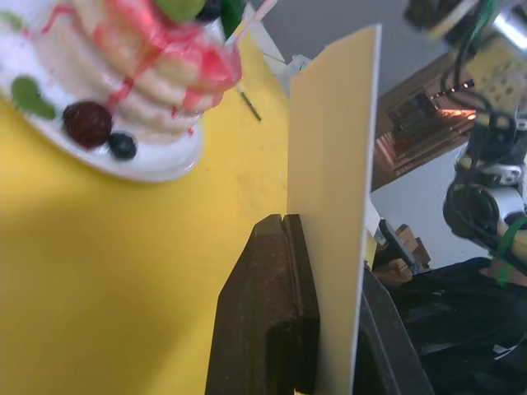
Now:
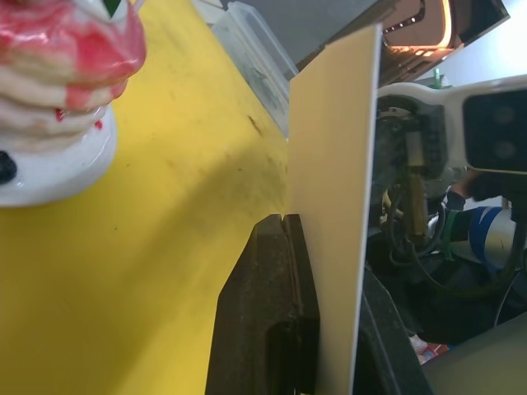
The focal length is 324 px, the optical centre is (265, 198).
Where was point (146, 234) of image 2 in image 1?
[217, 229]
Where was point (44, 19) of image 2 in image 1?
[185, 37]
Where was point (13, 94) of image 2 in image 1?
[150, 90]
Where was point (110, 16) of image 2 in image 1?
[225, 41]
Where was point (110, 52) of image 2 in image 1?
[220, 67]
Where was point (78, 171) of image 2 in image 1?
[175, 163]
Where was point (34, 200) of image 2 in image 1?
[144, 176]
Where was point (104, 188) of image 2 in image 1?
[188, 185]
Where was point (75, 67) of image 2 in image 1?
[198, 73]
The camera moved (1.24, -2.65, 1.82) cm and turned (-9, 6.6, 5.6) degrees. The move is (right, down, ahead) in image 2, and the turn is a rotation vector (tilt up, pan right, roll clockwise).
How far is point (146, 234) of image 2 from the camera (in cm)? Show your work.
Same point in image 1: (217, 229)
Lens distortion: small
With the camera's turn undone = (217, 229) rotated by (9, -6.6, -5.6) degrees = (179, 185)
Shift in y = 185 - 234 = -49 px
Pixels from centre = 185 - 198 = -13 px
Depth = (focal length * move down - pixels from centre * move ahead) / shift = (324 * (-2.65) - (-13) * 1.82) / (-49) = (-858.6 - (-23.66)) / (-49) = -834.94 / (-49) = 17.0 cm
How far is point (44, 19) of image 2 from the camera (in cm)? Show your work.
Same point in image 1: (185, 37)
Lens distortion: small
With the camera's turn undone = (185, 37) rotated by (9, -6.6, -5.6) degrees = (113, -29)
Shift in x = 113 - 44 = 69 px
Pixels from centre = 113 - 265 = -152 px
Depth = (focal length * move right - pixels from centre * move ahead) / shift = (324 * 1.24 - (-152) * 1.82) / 69 = (401.76 - (-276.64)) / 69 = 678.4 / 69 = 9.8 cm
